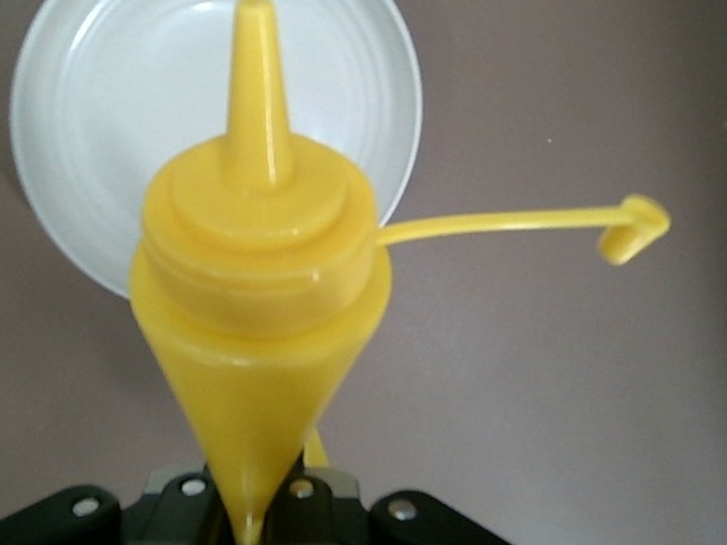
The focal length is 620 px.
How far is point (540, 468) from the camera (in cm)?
49.7
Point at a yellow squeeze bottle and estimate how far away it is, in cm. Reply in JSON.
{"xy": [262, 266], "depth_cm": 9.0}
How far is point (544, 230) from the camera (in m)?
0.41
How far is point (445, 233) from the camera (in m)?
0.38
